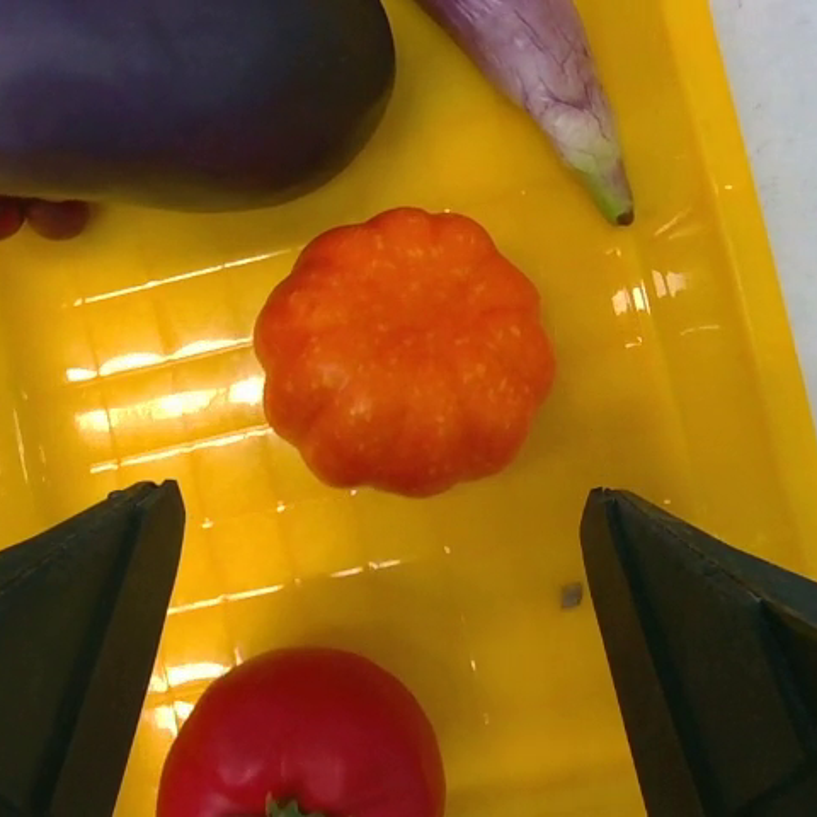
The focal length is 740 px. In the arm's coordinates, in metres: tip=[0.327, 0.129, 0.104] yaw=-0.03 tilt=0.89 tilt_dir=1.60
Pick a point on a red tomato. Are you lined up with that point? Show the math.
Red tomato: at (307, 736)
Spot straight below the gripper: (393, 481)
Gap right in the picture: about -0.022 m
Gap up in the picture: about -0.064 m
Picture right, in the arm's axes = (cos(yaw), sin(yaw)) = (cos(-0.03), sin(-0.03)) = (1.000, -0.030)
Picture up, in the arm's axes = (-sin(yaw), cos(yaw)) = (0.030, 1.000)
Move = gap right * picture right + gap up * picture up = -0.022 * (1.000, -0.030) + (-0.064) * (0.030, 1.000) = (-0.024, -0.063) m
Goal = tip + move = (0.327, 0.129) + (-0.024, -0.063) = (0.303, 0.066) m
Length of the move = sqrt((-0.024)^2 + (-0.063)^2) = 0.067 m
Lined up (within 0.02 m)? 0.067 >= 0.02, so no
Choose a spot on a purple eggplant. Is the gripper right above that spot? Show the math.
Purple eggplant: at (162, 102)
Spot straight below the gripper: (393, 481)
Gap right in the picture: about -0.051 m
Gap up in the picture: about 0.088 m
Picture right, in the arm's axes = (cos(yaw), sin(yaw)) = (cos(-0.03), sin(-0.03)) = (1.000, -0.030)
Picture up, in the arm's axes = (-sin(yaw), cos(yaw)) = (0.030, 1.000)
Move = gap right * picture right + gap up * picture up = -0.051 * (1.000, -0.030) + 0.088 * (0.030, 1.000) = (-0.048, 0.090) m
Goal = tip + move = (0.327, 0.129) + (-0.048, 0.090) = (0.279, 0.219) m
Length of the move = sqrt((-0.048)^2 + 0.090^2) = 0.102 m
Lined up (within 0.02 m)? 0.102 >= 0.02, so no
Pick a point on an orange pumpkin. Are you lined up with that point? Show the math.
Orange pumpkin: at (402, 344)
Spot straight below the gripper: (393, 481)
Gap right in the picture: about 0.003 m
Gap up in the picture: about 0.034 m
Picture right, in the arm's axes = (cos(yaw), sin(yaw)) = (cos(-0.03), sin(-0.03)) = (1.000, -0.030)
Picture up, in the arm's axes = (-sin(yaw), cos(yaw)) = (0.030, 1.000)
Move = gap right * picture right + gap up * picture up = 0.003 * (1.000, -0.030) + 0.034 * (0.030, 1.000) = (0.004, 0.034) m
Goal = tip + move = (0.327, 0.129) + (0.004, 0.034) = (0.331, 0.163) m
Length of the move = sqrt(0.004^2 + 0.034^2) = 0.034 m
Lined up (within 0.02 m)? 0.034 >= 0.02, so no
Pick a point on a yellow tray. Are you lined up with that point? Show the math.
Yellow tray: at (46, 370)
Spot straight below the gripper: (393, 481)
Gap right in the picture: about -0.123 m
Gap up in the picture: about 0.033 m
Picture right, in the arm's axes = (cos(yaw), sin(yaw)) = (cos(-0.03), sin(-0.03)) = (1.000, -0.030)
Picture up, in the arm's axes = (-sin(yaw), cos(yaw)) = (0.030, 1.000)
Move = gap right * picture right + gap up * picture up = -0.123 * (1.000, -0.030) + 0.033 * (0.030, 1.000) = (-0.122, 0.037) m
Goal = tip + move = (0.327, 0.129) + (-0.122, 0.037) = (0.205, 0.166) m
Length of the move = sqrt((-0.122)^2 + 0.037^2) = 0.127 m
Lined up (within 0.02 m)? 0.127 >= 0.02, so no
